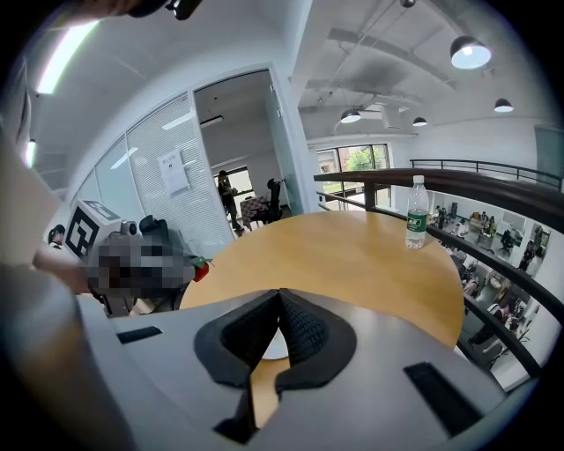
Question: From where the camera sits, does the point at (217, 269) lie nearer than the point at (240, 169)?
Answer: Yes

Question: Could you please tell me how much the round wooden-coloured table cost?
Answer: I'm sorry, but the table's price can't be told from the photo.

Question: I'd like the distance from the camera to the point at (307, 185). (Unit: cm) No need to be exact. Write numbers in words.
Answer: One hundred forty centimetres

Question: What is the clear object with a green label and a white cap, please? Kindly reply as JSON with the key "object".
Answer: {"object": "bottle"}

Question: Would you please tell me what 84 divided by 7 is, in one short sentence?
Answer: 84 divided by 7 is 12.

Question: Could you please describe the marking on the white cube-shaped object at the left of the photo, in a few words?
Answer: A black-and-white square marker pattern

Question: which is deeper the spot near (278, 347) or the point at (251, 321)
Answer: The spot near (278, 347)

